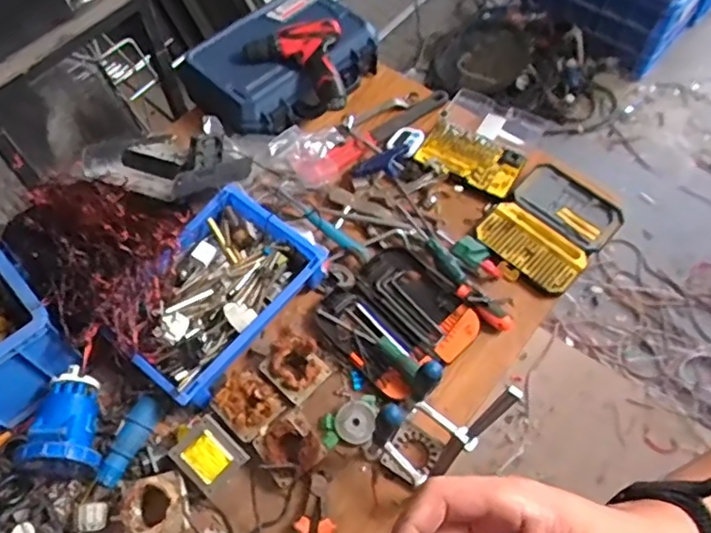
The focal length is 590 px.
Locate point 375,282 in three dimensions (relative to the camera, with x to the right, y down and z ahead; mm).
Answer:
(34, 28, 1011)

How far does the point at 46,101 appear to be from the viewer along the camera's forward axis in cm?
135.3

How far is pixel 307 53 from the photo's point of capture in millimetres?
1126

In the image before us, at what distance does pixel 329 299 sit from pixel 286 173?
28.2 cm

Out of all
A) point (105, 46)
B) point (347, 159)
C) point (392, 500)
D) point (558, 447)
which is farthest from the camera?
point (558, 447)

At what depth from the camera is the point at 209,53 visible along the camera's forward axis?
3.734 feet

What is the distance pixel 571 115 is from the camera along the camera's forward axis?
8.636 ft

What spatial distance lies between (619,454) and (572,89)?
1686 mm

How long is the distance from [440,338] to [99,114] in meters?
1.083

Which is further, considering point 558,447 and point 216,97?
point 558,447

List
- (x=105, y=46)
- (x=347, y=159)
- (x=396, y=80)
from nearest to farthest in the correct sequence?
(x=347, y=159)
(x=396, y=80)
(x=105, y=46)

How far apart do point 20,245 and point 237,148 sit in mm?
419

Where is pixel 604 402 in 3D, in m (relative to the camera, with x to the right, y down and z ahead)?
(0.727, 0.398, 1.725)

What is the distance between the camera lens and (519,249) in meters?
1.080

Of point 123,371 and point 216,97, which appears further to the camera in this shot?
point 216,97

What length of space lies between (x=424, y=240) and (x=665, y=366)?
3.795 feet

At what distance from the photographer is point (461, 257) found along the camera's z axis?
1034mm

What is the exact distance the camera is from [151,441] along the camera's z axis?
2.847 feet

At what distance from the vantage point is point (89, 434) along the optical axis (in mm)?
828

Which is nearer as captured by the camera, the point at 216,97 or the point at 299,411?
the point at 299,411

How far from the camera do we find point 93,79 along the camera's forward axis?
1.448 metres

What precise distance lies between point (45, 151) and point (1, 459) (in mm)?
854

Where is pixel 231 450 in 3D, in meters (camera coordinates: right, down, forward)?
(-0.176, 0.261, 0.835)
